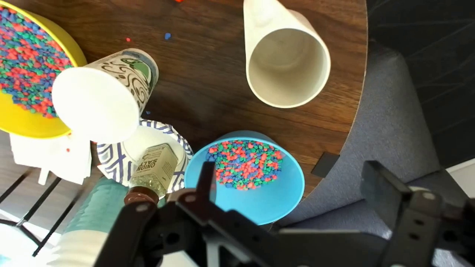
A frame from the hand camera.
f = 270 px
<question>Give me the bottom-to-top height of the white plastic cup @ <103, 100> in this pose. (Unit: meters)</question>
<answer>0.114</answer>
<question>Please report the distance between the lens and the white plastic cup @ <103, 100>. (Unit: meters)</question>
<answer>0.273</answer>
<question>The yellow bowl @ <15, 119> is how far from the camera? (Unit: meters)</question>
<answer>0.374</answer>
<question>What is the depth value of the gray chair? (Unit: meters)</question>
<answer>1.152</answer>
